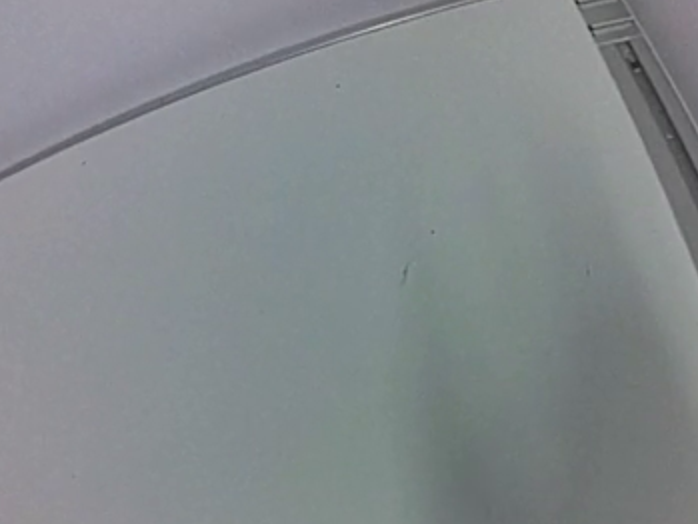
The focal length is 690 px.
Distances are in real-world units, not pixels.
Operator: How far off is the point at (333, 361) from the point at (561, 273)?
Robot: Estimated: 11.8cm.
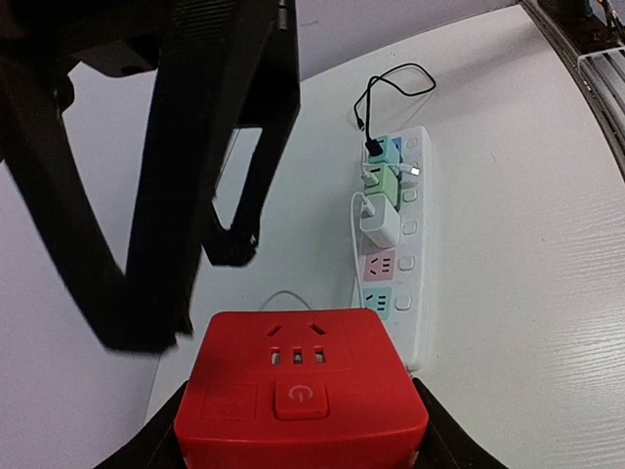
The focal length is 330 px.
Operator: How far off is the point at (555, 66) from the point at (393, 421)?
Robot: Estimated: 52.6cm.
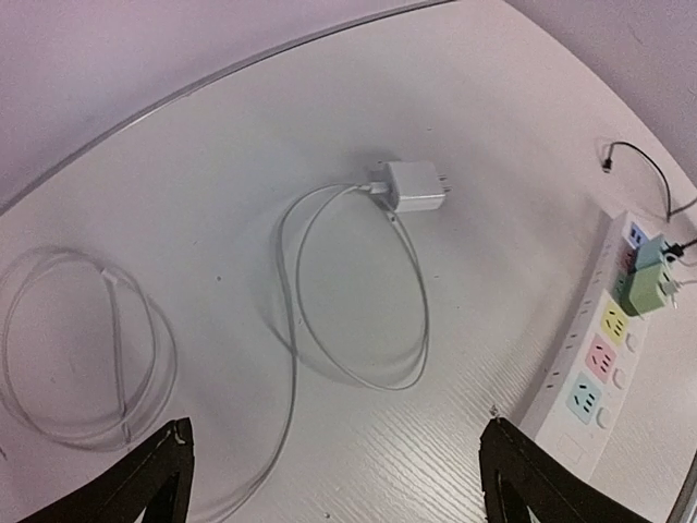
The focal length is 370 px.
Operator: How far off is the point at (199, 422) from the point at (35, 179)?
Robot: Estimated: 29.2cm.
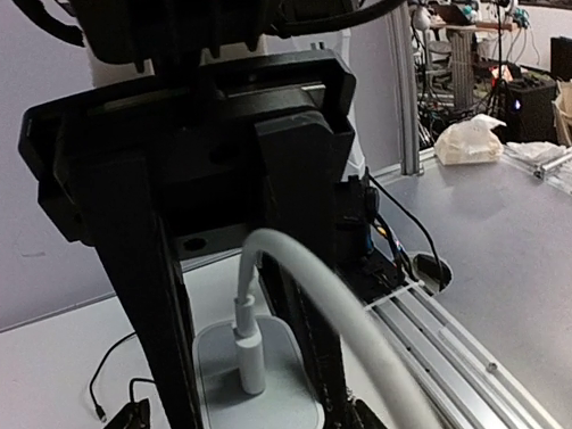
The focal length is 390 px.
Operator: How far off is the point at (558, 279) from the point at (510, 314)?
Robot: Estimated: 11.4cm.
